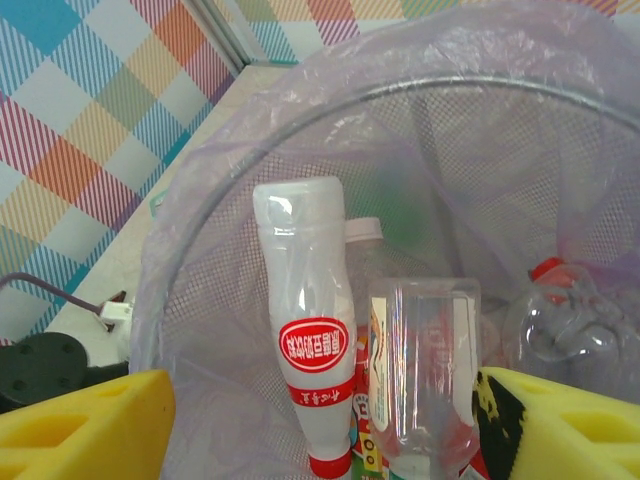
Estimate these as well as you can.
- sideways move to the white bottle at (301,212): Left 0.010 m
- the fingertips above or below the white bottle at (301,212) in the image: Below
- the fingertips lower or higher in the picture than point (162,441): Higher
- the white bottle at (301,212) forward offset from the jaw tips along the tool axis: 0.144 m
